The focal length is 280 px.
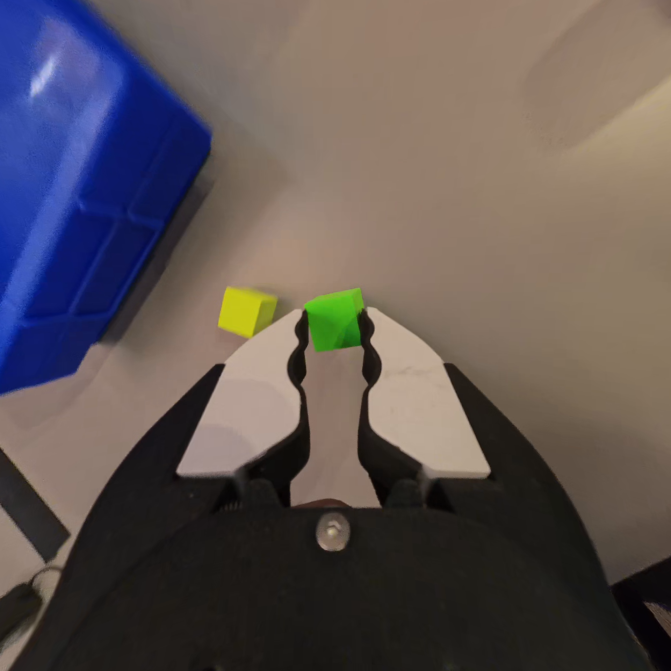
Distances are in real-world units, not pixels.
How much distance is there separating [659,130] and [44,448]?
0.511m

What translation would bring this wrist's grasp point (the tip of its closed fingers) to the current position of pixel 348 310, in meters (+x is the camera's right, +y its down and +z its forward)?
(0.006, -0.001, -0.009)

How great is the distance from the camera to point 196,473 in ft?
0.203

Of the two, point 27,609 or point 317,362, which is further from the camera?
point 27,609

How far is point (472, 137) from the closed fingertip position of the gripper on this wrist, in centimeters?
12.5

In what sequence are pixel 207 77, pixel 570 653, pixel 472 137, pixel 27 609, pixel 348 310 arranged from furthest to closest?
pixel 27 609 > pixel 207 77 > pixel 472 137 > pixel 348 310 > pixel 570 653

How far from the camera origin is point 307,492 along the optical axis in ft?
0.716

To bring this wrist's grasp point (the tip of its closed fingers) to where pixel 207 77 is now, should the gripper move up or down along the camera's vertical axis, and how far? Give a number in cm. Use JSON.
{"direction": "up", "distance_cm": 15.6}

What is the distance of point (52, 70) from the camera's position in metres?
0.175

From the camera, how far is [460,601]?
0.136 feet

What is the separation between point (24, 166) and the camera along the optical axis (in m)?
0.193

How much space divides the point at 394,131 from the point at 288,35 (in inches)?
3.37

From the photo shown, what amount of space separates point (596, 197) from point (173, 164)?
0.744ft

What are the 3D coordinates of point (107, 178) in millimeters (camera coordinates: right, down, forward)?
(-108, -74, 134)

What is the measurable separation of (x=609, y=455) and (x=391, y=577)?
20.0 cm

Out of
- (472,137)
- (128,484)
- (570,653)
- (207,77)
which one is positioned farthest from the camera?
(207,77)

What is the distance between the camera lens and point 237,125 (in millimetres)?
183

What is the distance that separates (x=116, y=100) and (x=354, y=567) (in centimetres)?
17.7

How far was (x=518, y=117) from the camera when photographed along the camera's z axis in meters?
0.149

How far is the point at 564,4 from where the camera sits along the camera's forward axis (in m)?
0.137

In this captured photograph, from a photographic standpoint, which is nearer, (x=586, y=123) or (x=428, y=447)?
(x=428, y=447)

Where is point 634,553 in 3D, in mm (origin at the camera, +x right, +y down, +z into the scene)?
(183, 133, 172)

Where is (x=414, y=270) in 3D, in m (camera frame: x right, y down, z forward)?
(0.049, -0.040, 0.174)

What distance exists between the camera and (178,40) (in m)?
0.181

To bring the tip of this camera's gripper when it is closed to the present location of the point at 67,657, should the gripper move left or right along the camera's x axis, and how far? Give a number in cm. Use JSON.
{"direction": "left", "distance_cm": 3.5}

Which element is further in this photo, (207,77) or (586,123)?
(207,77)

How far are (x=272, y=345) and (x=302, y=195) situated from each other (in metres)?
0.123
